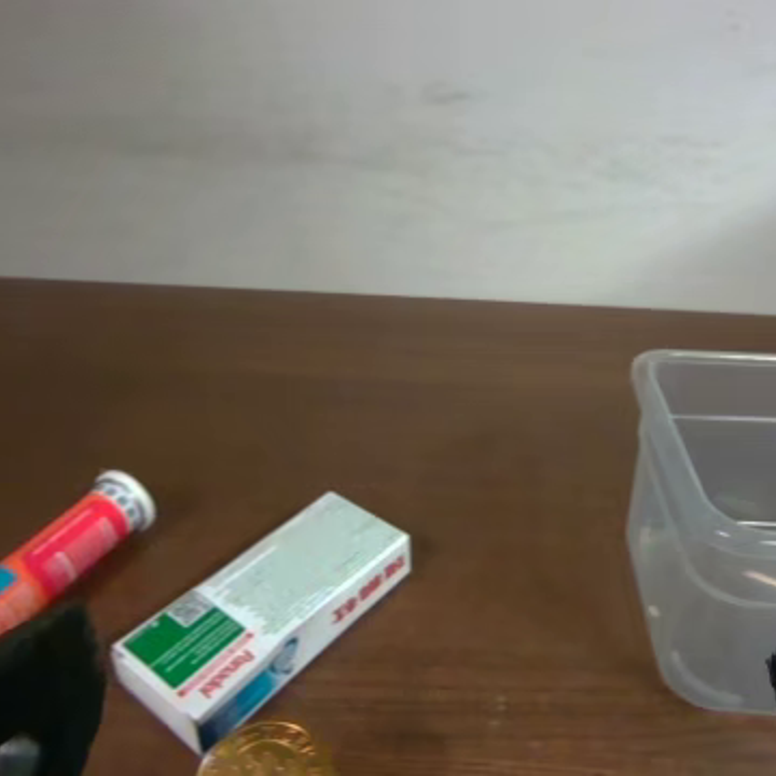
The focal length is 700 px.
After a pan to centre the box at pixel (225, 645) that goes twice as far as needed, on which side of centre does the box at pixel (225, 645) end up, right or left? right
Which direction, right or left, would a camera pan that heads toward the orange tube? left
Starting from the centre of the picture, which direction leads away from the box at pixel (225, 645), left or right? right
